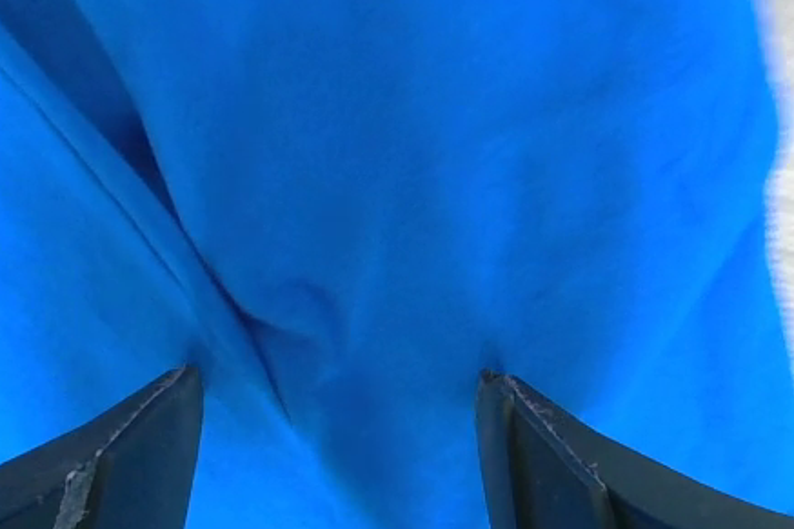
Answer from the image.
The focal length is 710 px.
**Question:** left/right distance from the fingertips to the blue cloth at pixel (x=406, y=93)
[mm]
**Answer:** right by 12 millimeters

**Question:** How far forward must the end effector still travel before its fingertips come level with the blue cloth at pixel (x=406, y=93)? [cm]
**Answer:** about 3.4 centimeters

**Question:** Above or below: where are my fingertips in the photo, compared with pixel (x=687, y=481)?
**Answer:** above

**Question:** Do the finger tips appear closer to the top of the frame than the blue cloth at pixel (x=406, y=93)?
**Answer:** no

